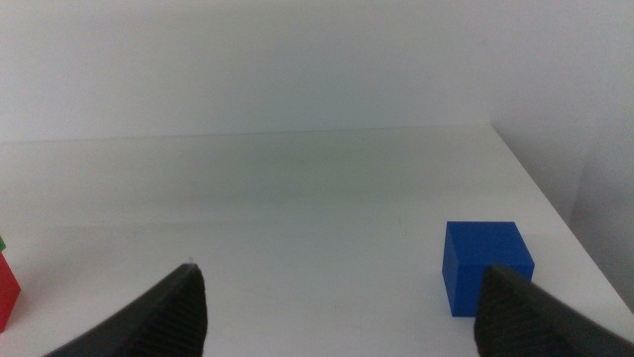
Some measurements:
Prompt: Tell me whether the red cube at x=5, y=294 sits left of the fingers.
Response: yes

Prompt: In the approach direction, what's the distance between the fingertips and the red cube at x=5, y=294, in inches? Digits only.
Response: 7.9

